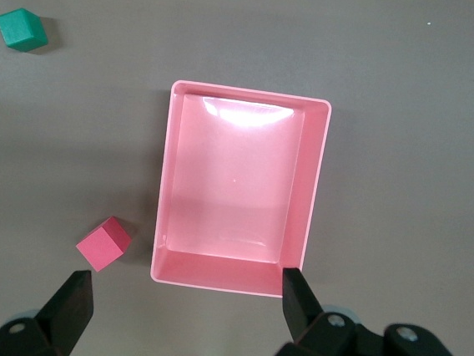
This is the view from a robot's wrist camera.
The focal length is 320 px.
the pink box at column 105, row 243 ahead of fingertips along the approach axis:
37.7 centimeters.
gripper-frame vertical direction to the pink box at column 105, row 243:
Down.
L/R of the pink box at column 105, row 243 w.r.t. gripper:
Left.
